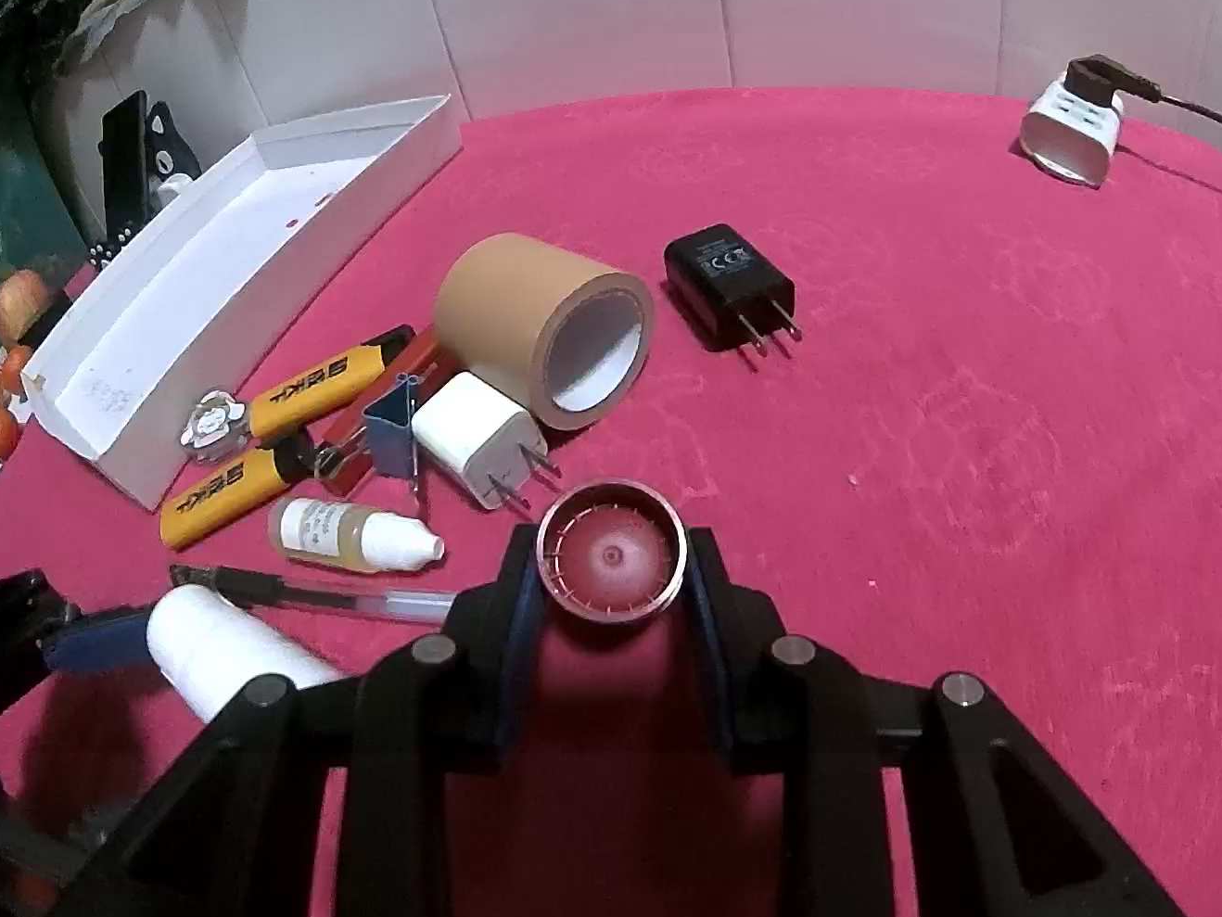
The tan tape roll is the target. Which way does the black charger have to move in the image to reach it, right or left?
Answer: left
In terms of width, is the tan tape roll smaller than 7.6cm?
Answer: yes
